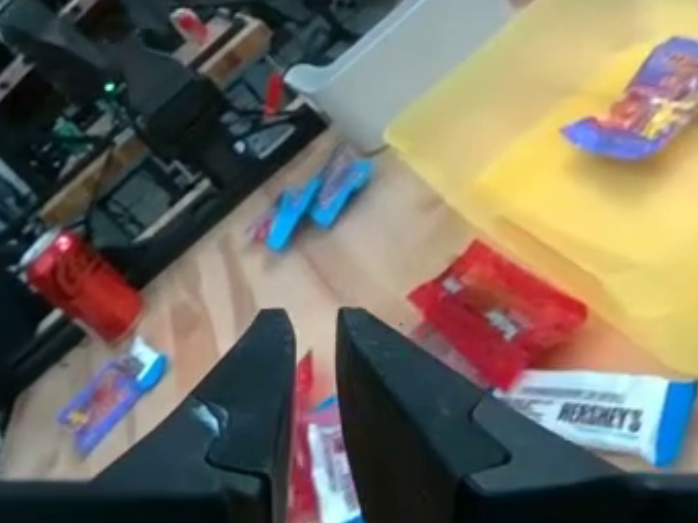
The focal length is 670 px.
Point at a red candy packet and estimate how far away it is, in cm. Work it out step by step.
Location: (503, 316)
Endpoints: (455, 348), (532, 274)
Apparent size = sqrt((532 - 455)**2 + (348 - 274)**2) = 107 px
Physical size ~ 5.4 cm
Depth = focal length * physical size / apparent size = 670 * 5.4 / 107 = 33.8 cm
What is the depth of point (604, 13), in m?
0.43
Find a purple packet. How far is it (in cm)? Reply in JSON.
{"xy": [690, 68], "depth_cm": 35.7}
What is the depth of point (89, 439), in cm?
54.7
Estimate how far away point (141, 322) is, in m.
0.68
